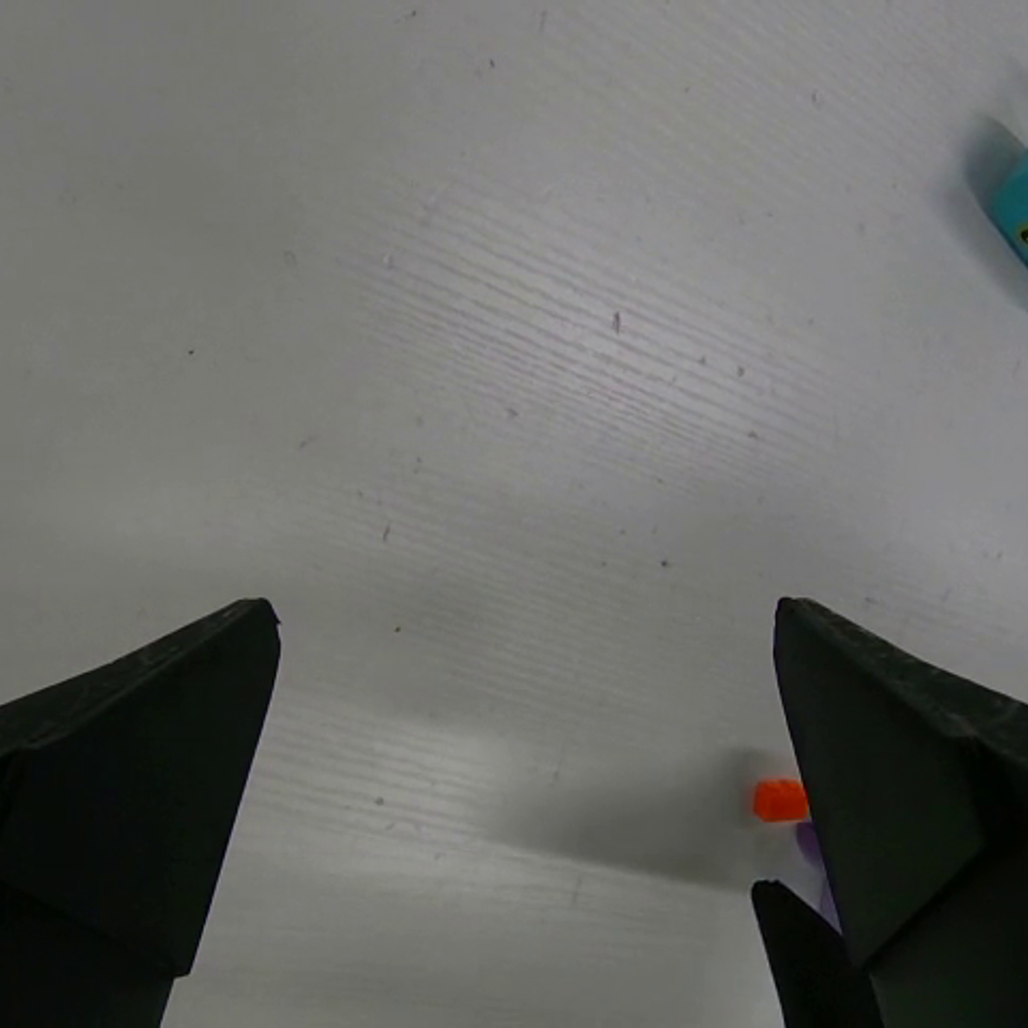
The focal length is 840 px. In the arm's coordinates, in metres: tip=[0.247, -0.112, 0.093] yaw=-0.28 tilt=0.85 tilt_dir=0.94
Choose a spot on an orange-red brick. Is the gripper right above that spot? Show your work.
Orange-red brick: pixel (778, 799)
Where the gripper would land: (421, 556)
Offset right in the picture ≈ 0.118 m
Offset up in the picture ≈ -0.090 m
Picture right, in the arm's axes = (cos(yaw), sin(yaw)) = (cos(-0.28), sin(-0.28)) = (0.961, -0.276)
Picture up, in the arm's axes = (-sin(yaw), cos(yaw)) = (0.276, 0.961)
Move = offset right × picture right + offset up × picture up = 0.118 × (0.961, -0.276) + (-0.090) × (0.276, 0.961) = (0.089, -0.119) m
Goal = tip + move = (0.247, -0.112) + (0.089, -0.119) = (0.336, -0.231) m
Distance to move = √(0.089² + (-0.119)²) = 0.149 m
Lined up (within 0.02 m)? 0.149 ≥ 0.02, so no
